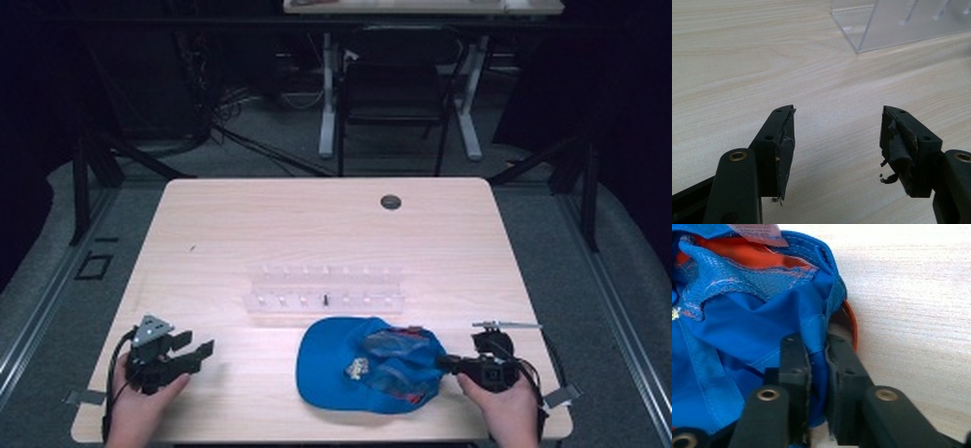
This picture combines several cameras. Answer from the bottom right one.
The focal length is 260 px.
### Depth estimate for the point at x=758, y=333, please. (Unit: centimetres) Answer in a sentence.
The point at x=758, y=333 appears at a camera distance of 10.2 centimetres.

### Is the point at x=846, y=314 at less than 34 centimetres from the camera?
Yes.

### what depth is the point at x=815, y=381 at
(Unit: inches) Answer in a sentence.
The estimated depth of the point at x=815, y=381 from the camera is 3.5 inches.

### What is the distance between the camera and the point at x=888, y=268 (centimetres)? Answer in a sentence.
Looking through the camera, the point at x=888, y=268 is about 14.7 centimetres away.

